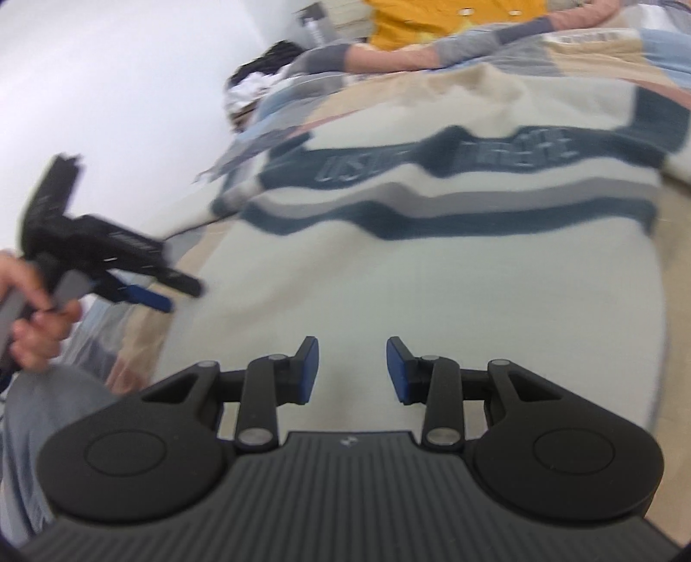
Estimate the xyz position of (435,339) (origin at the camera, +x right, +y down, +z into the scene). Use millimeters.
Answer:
(51, 45, 189)

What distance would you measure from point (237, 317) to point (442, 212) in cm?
19.9

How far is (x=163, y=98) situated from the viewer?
39.66 inches

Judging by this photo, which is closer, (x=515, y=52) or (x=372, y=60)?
(x=515, y=52)

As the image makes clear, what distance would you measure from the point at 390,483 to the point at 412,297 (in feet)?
0.590

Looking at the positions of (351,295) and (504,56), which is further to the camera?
(504,56)

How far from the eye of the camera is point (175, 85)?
1038 mm

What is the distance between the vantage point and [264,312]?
0.839 feet

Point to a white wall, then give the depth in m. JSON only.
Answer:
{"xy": [108, 86], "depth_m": 0.797}

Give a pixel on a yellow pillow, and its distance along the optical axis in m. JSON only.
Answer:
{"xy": [414, 21], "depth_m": 0.776}

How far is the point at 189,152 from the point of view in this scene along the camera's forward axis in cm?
115.4

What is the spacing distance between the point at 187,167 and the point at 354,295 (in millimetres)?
1219

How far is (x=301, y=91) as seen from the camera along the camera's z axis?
795 mm

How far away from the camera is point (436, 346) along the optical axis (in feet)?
0.606

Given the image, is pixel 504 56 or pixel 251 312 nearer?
pixel 251 312

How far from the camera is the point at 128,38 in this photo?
0.793 metres

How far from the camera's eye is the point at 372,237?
27.3 cm

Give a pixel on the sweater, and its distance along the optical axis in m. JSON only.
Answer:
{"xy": [431, 281], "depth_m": 0.221}

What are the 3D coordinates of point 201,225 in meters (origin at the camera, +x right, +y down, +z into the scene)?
(-0.255, -0.068, 0.496)

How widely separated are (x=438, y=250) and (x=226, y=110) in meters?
1.366
